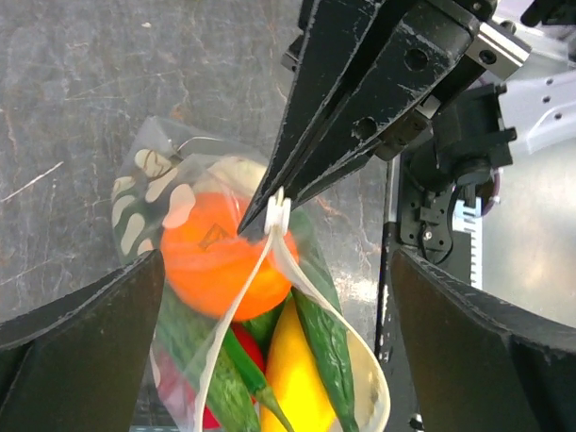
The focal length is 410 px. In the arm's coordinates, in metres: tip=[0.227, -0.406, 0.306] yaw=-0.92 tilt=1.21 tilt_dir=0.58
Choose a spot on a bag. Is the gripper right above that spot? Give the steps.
Bag: pixel (266, 365)
Where the gripper would land: (252, 285)
Gap right in the image ≈ 0.014 m
Gap up in the image ≈ -0.044 m
Image right, in the arm's axes = (cos(yaw), sin(yaw)) = (cos(-0.92), sin(-0.92)) = (0.606, -0.796)
Image up, in the arm's axes = (-sin(yaw), cos(yaw)) = (0.796, 0.606)
Move = gap right × image right + gap up × image up = 0.014 × (0.606, -0.796) + (-0.044) × (0.796, 0.606) = (-0.027, -0.038) m
Target = tip + move = (0.227, -0.406) + (-0.027, -0.038) = (0.200, -0.444) m
Distance to move = √((-0.027)² + (-0.038)²) = 0.047 m
Lined up (within 0.02 m)? 0.047 ≥ 0.02, so no
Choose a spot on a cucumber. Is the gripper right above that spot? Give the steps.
Cucumber: pixel (227, 391)
Where the gripper would land: (252, 285)
Gap right in the image ≈ -0.011 m
Gap up in the image ≈ -0.056 m
Image right, in the arm's axes = (cos(yaw), sin(yaw)) = (cos(-0.92), sin(-0.92)) = (0.606, -0.796)
Image up, in the arm's axes = (-sin(yaw), cos(yaw)) = (0.796, 0.606)
Move = gap right × image right + gap up × image up = -0.011 × (0.606, -0.796) + (-0.056) × (0.796, 0.606) = (-0.051, -0.025) m
Target = tip + move = (0.227, -0.406) + (-0.051, -0.025) = (0.176, -0.431) m
Distance to move = √((-0.051)² + (-0.025)²) = 0.057 m
Lined up (within 0.02 m)? 0.057 ≥ 0.02, so no
